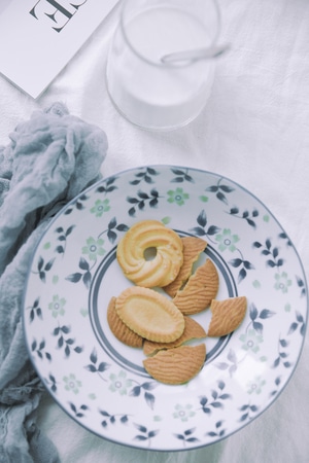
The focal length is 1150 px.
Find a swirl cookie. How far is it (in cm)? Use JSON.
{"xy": [160, 259], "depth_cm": 82.6}
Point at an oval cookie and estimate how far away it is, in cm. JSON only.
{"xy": [149, 314], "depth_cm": 82.3}
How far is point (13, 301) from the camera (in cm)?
82.3
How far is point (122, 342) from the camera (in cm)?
82.9
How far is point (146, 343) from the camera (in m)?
0.825
